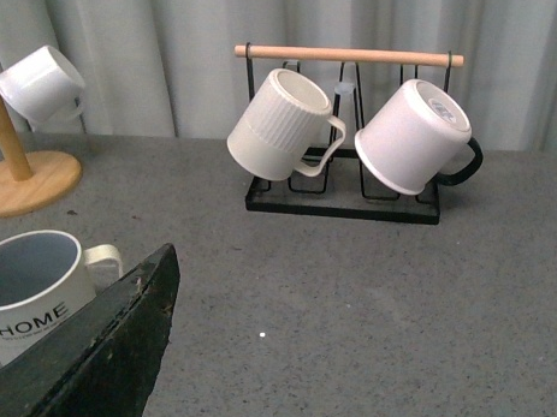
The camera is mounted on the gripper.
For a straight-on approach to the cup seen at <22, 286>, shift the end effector 254 millimeters to the left and 219 millimeters down.
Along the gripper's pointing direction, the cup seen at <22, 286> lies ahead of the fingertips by 199 millimeters.
